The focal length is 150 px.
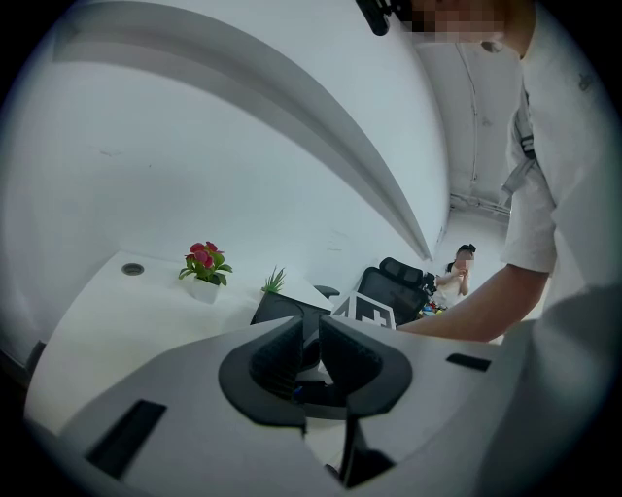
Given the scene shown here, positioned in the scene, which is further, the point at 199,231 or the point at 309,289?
the point at 309,289

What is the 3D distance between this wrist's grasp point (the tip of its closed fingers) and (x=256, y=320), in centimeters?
21.0

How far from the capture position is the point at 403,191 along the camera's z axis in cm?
80.8

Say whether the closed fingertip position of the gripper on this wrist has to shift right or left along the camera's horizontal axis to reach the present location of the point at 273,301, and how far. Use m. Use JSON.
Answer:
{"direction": "left", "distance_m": 0.102}

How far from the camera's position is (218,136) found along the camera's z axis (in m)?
0.35

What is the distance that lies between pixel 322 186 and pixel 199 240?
0.54 metres

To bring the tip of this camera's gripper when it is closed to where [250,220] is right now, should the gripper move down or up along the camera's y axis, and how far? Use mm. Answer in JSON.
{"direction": "up", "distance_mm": 149}

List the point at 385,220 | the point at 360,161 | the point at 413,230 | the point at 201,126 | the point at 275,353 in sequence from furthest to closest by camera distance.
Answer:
the point at 413,230, the point at 385,220, the point at 360,161, the point at 201,126, the point at 275,353

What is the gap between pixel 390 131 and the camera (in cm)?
55.8

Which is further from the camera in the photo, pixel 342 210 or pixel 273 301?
pixel 342 210

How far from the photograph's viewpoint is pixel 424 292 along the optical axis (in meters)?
0.88

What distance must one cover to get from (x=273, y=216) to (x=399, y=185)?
2.437 feet

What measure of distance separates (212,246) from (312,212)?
0.45 metres

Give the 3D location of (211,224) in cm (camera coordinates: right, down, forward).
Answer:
(-33.6, -7.5, 43.8)

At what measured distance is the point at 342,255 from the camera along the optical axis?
0.91 m

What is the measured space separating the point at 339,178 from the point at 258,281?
0.61 m

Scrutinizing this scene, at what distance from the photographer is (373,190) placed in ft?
2.86

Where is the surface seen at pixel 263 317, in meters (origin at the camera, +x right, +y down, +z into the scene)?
(-0.097, 0.148, 0.280)

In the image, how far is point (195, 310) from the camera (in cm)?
28.6

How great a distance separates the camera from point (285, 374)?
3.06 inches

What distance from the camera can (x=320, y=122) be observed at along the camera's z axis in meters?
0.50

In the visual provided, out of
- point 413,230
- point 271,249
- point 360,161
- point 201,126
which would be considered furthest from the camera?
point 413,230

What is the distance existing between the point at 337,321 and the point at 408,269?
3.877 ft

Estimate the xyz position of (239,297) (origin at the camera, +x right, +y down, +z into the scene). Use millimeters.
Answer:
(-220, 157, 414)

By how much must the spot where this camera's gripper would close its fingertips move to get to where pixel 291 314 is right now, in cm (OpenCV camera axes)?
(-5.5, 10.8, 22.2)

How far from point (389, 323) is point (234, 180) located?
21.41 inches
